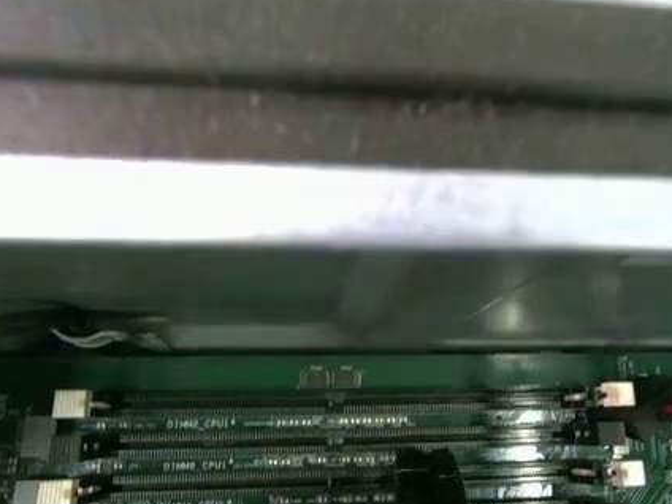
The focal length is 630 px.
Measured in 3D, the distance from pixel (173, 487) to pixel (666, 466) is 14 cm.
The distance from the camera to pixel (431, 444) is 18 cm.
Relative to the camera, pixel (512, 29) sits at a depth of 4 cm.
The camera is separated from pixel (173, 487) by 17 cm.
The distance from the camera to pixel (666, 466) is 18 cm.
